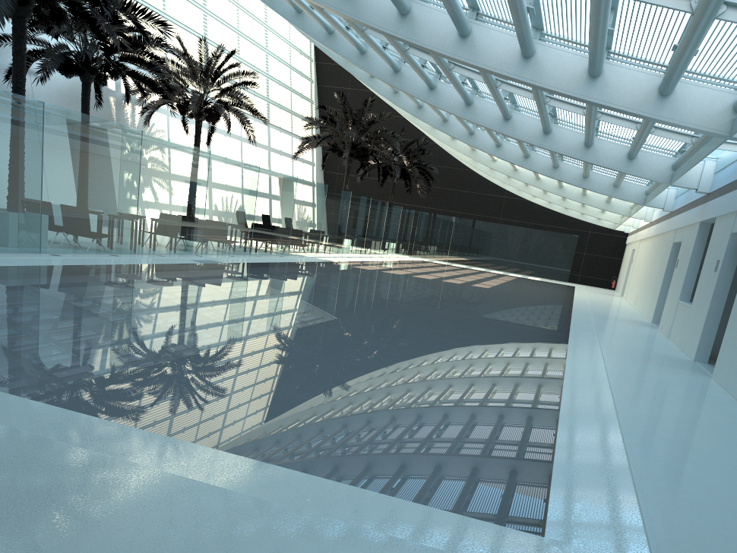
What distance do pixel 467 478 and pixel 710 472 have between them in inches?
87.9

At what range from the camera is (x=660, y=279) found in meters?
19.4

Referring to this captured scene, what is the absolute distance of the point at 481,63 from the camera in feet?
33.5

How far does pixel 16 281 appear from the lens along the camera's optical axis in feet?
30.6

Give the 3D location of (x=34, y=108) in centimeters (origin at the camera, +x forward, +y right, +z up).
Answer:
(1229, -582, 287)

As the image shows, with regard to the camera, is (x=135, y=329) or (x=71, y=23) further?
(x=71, y=23)

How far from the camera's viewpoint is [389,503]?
3584 millimetres

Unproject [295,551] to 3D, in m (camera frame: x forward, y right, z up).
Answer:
(2.80, -0.33, -1.22)

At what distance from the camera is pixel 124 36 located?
491 inches

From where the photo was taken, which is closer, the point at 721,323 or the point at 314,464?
the point at 314,464

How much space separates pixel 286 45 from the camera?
39.6 meters

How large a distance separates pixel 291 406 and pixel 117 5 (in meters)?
11.5

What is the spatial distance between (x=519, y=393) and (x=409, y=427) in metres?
2.33

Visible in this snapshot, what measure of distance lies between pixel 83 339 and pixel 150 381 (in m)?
1.54

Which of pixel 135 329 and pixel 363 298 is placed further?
pixel 363 298

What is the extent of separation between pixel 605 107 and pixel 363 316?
473 cm

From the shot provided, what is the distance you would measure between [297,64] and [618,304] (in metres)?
24.5

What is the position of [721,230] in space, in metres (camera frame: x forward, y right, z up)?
(12.59, 6.48, 0.81)

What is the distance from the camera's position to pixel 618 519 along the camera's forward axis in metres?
3.81

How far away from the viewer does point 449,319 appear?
12.8 m

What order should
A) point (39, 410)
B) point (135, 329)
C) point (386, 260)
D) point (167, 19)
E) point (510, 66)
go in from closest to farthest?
point (39, 410), point (135, 329), point (510, 66), point (167, 19), point (386, 260)

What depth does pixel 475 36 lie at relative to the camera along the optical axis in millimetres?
10221

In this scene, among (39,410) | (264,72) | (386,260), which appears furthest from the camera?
(264,72)
